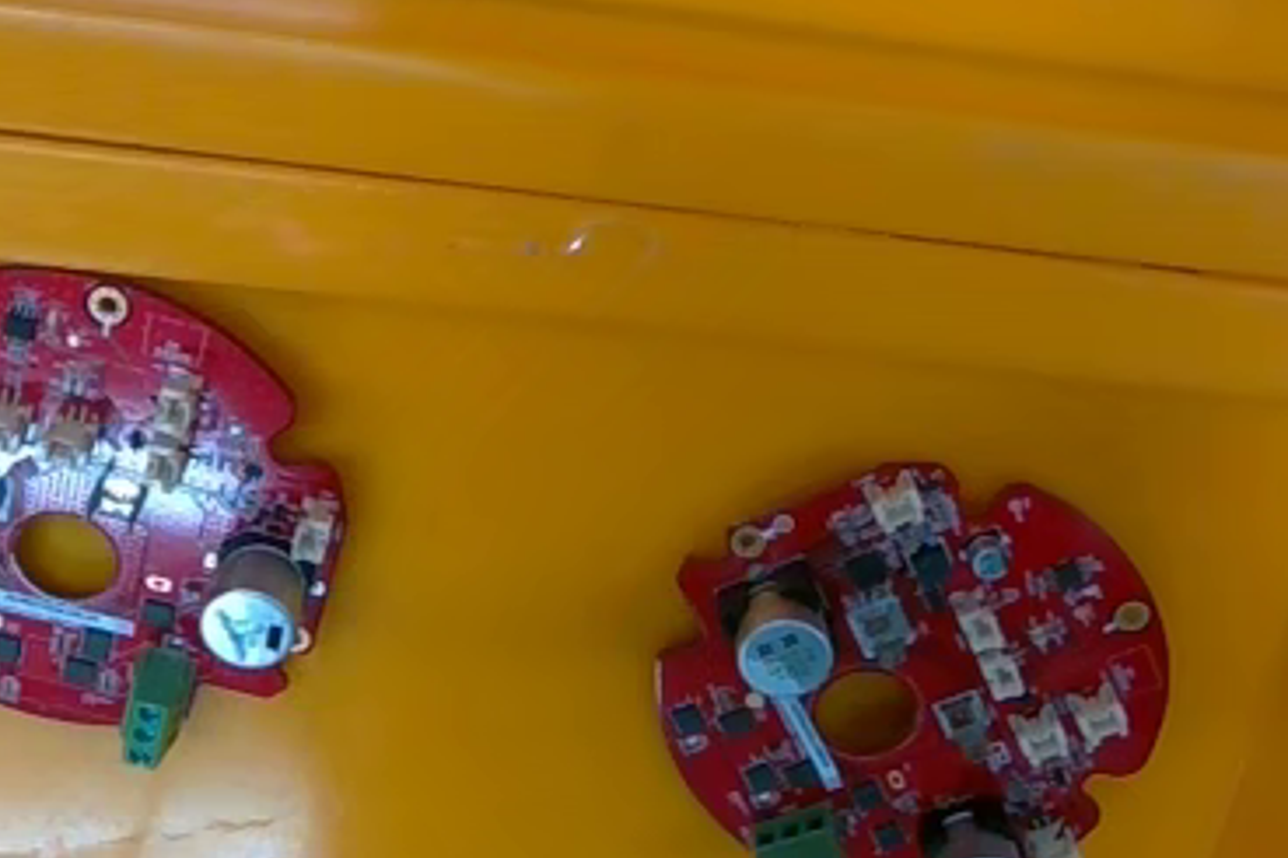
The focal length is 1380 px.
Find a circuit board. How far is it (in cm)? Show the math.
Position in the image: (1016, 656)
Edges: (659, 713), (1162, 643)
Span in pixels = sqrt((1162 - 659)^2 + (713 - 643)^2) = 508 px
Actual span ≈ 9.1 cm
Depth = focal length * actual span / span in pixels = 1380 * 9.1 / 508 = 24.7 cm
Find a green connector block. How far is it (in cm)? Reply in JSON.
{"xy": [789, 856], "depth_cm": 26.1}
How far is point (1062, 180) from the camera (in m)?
0.167
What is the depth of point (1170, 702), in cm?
26.5
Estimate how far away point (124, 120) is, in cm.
16.1
